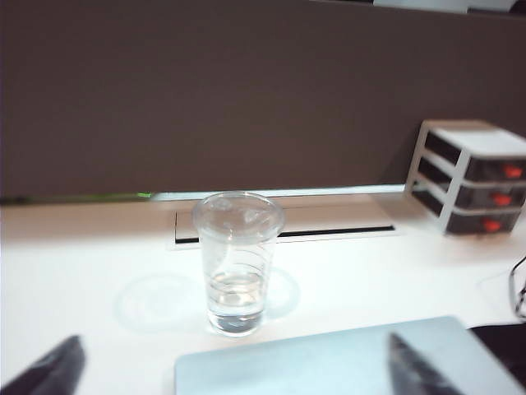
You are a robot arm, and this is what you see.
Measured from the fingertips, the cup at 238,224 is 0.271 m away.
